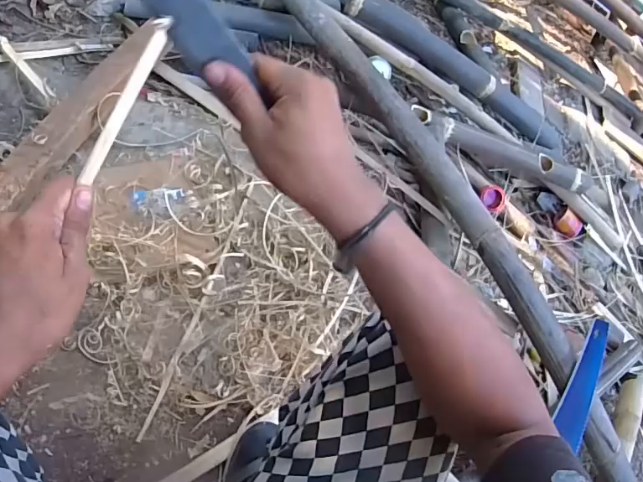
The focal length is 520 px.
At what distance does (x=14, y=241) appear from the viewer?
0.271m

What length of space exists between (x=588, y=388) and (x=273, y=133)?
0.818 metres

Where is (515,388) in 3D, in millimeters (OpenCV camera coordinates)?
(158, 113, 375)

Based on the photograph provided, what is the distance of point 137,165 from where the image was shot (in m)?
0.842

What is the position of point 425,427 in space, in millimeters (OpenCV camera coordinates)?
(100, 161, 431)

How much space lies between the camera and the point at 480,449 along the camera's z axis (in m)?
0.381

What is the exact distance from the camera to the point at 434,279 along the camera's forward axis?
0.361 m

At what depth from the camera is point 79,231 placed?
30.4 centimetres

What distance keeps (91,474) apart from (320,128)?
56.4 centimetres

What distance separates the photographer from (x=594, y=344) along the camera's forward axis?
87.4 centimetres

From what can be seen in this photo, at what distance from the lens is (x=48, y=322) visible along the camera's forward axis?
280 mm

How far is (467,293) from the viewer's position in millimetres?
368

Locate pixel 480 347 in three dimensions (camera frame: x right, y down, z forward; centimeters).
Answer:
(11.9, 7.6, 36.0)

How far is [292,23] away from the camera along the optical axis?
1.140 metres
